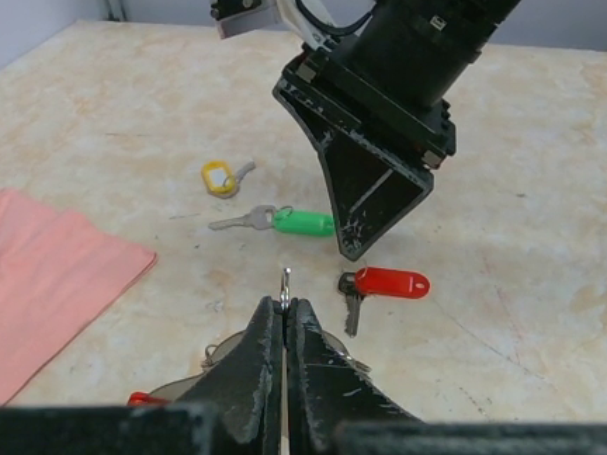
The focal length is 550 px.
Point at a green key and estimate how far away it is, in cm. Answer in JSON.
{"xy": [291, 221], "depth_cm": 40.9}
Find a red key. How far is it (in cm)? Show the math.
Position in the image: (371, 281)
Edges: (355, 280), (428, 285)
Size in the image = √((428 − 355)² + (285 − 280)²) = 73 px
True size ≈ 4.7 cm
Distance from the camera = focal length × true size ÷ size in the image = 550 × 4.7 ÷ 73 = 35.4 cm
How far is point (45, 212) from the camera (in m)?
0.443
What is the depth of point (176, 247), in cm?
40.6
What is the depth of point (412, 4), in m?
0.257
